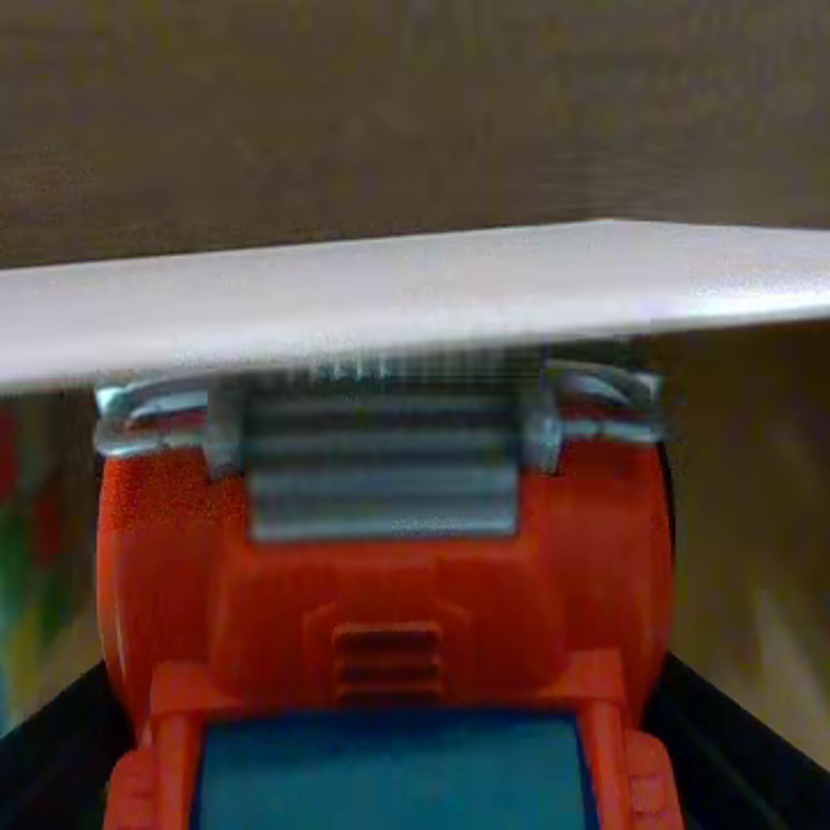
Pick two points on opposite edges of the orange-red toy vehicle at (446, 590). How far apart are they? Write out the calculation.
Physical size: about 5.6 cm
Opposite edges: (100, 600), (672, 584)
Size in pixels = sqrt((672 - 100)^2 + (600 - 584)^2) = 572 px
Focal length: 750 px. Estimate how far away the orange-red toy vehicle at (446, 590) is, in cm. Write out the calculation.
Depth = focal length * physical size / size in pixels = 750 * 5.6 / 572 = 7.3 cm
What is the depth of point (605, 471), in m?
0.074
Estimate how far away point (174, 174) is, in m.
0.141
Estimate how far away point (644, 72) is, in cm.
14.7
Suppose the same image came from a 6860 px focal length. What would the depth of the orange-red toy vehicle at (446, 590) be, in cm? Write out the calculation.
Depth = focal length * physical size / size in pixels = 6860 * 5.6 / 572 = 67.2 cm
